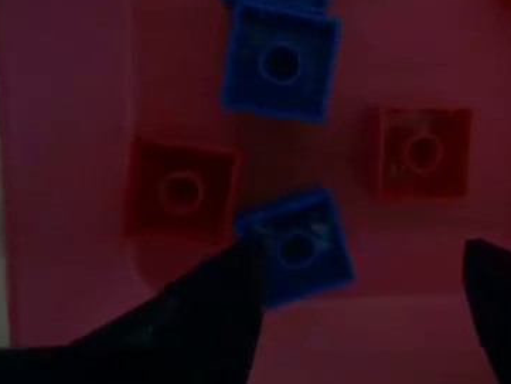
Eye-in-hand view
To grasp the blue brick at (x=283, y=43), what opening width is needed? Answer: approx. 1.3 inches
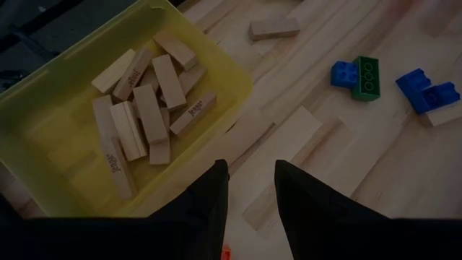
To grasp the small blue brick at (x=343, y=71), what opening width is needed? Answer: approx. 1.5 inches
